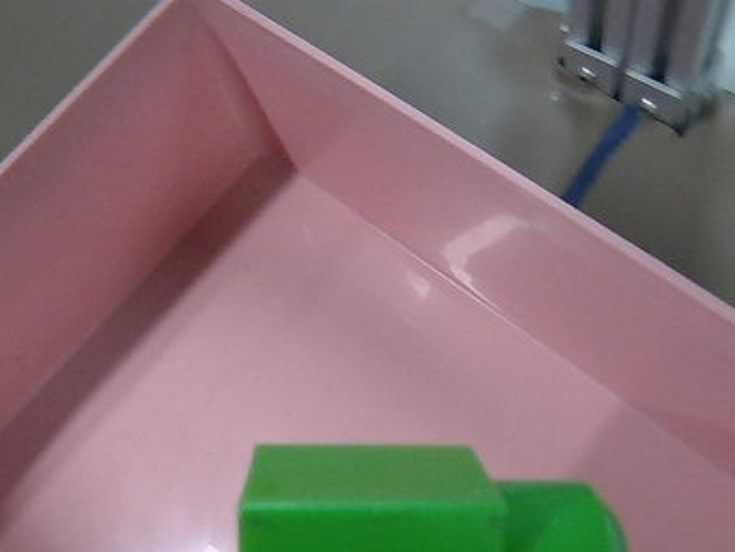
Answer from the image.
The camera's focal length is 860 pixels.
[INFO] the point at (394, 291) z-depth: 37.6 centimeters
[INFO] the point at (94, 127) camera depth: 33.2 centimeters
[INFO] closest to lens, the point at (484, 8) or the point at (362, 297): The point at (362, 297)
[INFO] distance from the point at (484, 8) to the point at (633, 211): 13.3 centimeters
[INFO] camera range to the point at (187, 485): 35.9 centimeters
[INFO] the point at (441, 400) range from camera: 35.2 centimeters
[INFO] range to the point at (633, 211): 37.5 centimeters
